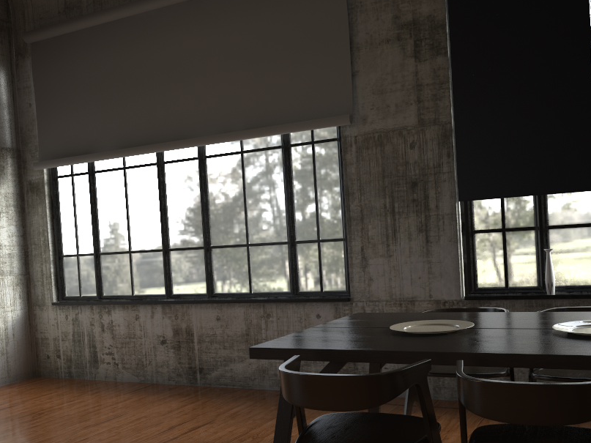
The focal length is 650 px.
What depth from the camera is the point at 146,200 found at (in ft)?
26.2

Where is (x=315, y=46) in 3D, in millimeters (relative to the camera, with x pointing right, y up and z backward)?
(205, 1778, -6714)

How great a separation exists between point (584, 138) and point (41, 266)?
22.2 ft

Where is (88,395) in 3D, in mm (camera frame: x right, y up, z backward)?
(-2339, -1977, -7369)

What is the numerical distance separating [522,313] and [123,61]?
5.62 m

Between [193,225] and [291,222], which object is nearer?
[291,222]

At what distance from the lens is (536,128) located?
5719 mm

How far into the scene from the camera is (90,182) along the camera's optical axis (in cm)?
836

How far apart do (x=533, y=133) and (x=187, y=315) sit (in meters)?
4.28

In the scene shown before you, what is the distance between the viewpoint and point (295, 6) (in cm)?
680

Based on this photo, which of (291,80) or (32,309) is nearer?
(291,80)

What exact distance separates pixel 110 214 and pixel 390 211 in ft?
12.3

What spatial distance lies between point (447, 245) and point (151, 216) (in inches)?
146

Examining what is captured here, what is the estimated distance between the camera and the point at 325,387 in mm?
2942

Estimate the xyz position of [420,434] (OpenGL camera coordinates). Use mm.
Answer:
(634, -1079, -3212)

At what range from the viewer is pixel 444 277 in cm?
610

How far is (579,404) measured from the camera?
96.5 inches

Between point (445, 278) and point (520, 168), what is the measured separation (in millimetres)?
1216

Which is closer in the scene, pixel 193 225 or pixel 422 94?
pixel 422 94

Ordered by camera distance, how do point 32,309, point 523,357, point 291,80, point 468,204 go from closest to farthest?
point 523,357 → point 468,204 → point 291,80 → point 32,309

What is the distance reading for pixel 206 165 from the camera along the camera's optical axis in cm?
754

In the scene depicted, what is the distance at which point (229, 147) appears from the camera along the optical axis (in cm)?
739

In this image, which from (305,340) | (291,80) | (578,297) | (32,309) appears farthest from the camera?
(32,309)
